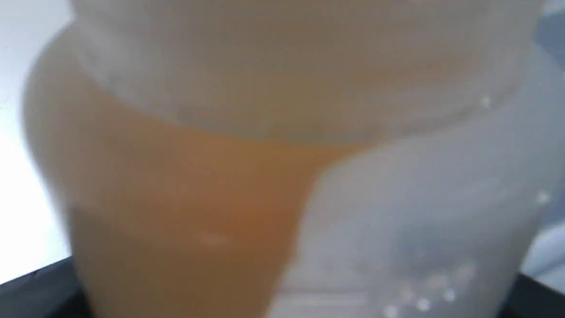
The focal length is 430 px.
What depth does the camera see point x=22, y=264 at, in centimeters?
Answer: 46.5 centimeters
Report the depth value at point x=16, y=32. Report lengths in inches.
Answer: 10.5 inches
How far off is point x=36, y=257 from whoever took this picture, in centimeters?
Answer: 47.8 centimeters
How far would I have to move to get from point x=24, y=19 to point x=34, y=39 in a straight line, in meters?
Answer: 0.017 meters
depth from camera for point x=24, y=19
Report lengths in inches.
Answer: 10.4 inches
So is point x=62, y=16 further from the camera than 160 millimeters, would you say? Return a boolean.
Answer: True
